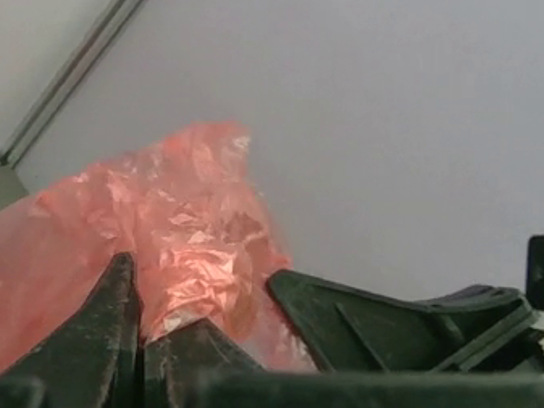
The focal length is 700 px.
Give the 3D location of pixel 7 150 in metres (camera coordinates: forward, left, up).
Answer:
(1.031, 0.411, 0.082)

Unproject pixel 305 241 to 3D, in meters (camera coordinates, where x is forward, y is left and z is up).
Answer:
(0.873, -0.037, -0.045)

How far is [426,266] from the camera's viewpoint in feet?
2.690

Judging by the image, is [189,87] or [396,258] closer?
[396,258]

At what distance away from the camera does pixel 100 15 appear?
915mm

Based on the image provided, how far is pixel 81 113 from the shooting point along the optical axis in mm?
987

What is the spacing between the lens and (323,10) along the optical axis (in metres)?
0.822

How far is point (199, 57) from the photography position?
894 mm

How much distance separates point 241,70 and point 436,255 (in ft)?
1.042

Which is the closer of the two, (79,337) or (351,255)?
(79,337)

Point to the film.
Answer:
[179,215]

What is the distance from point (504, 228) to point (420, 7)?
25.0 centimetres

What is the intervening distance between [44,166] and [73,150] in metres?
0.066

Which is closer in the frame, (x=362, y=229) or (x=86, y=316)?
(x=86, y=316)

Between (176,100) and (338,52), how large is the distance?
0.739ft

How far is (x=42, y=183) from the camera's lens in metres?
1.026

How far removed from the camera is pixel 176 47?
0.905 metres

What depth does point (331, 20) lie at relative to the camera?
0.818m
